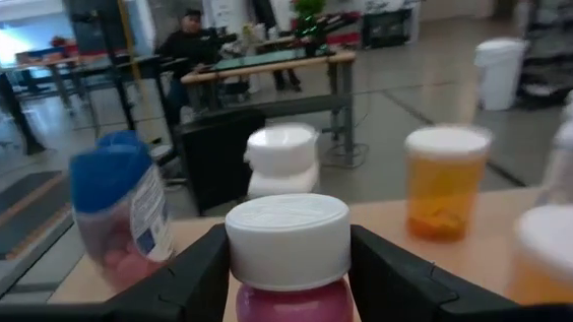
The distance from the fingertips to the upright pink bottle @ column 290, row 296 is 1.0in.
